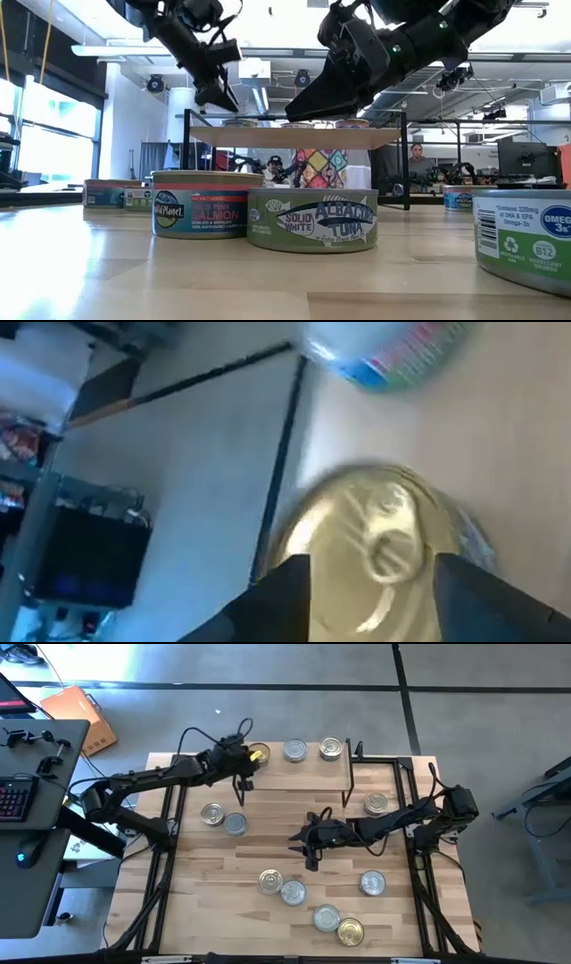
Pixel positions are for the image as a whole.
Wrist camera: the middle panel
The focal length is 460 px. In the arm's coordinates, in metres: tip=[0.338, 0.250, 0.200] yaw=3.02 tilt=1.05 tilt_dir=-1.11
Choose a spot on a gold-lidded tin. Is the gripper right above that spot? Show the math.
Gold-lidded tin: pixel (368, 584)
Spot straight below the gripper: (501, 615)
Gap right in the picture ~ -0.028 m
Gap up in the picture ~ 0.010 m
Picture right, in the arm's axes = (cos(yaw), sin(yaw)) = (cos(3.02), sin(3.02)) = (-0.993, 0.121)
Picture up, in the arm's axes = (-sin(yaw), cos(yaw)) = (-0.121, -0.993)
Move = gap right * picture right + gap up * picture up = -0.028 * (-0.993, 0.121) + 0.010 * (-0.121, -0.993) = (0.027, -0.013) m
New position = tip + move = (0.338, 0.250) + (0.027, -0.013) = (0.365, 0.237) m
Length of the move = sqrt(0.027**2 + (-0.013)**2) = 0.030 m
Lined up (within 0.02 m)? 0.030 >= 0.02, so no
